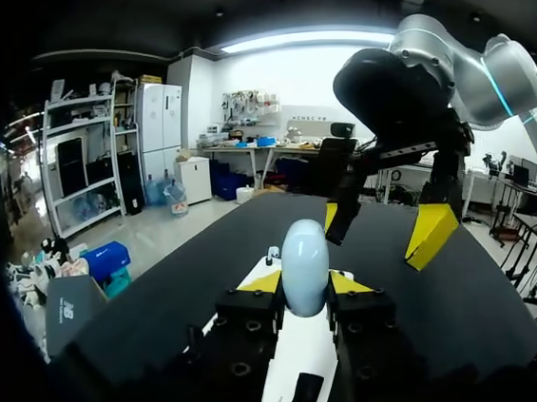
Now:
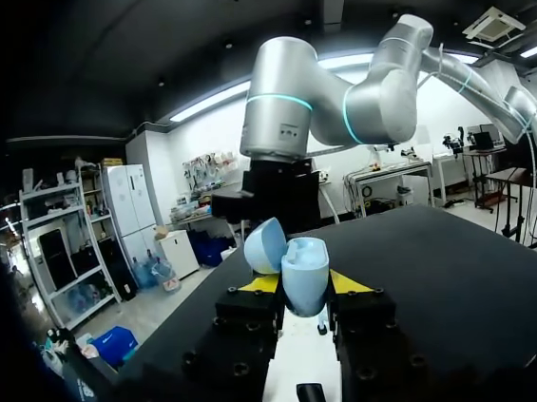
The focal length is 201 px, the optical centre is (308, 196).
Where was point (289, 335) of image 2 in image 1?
hidden
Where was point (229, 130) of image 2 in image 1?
[281, 73]
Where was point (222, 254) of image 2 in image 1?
[238, 190]
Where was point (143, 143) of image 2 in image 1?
[187, 66]
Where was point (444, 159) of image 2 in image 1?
[478, 175]
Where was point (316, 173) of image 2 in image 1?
[354, 140]
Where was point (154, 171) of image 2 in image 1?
[192, 95]
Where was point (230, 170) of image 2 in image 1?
[269, 112]
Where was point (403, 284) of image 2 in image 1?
[415, 292]
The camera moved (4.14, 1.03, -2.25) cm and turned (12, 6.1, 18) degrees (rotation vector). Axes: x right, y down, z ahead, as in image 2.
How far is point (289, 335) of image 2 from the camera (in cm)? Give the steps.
Same point in image 1: hidden, so can't triangulate
Depth by eye ≈ 21.6 cm
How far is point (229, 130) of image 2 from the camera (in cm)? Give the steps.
Same point in image 1: (281, 73)
Lens distortion: too large to triangulate
Depth by eye ≈ 313.1 cm
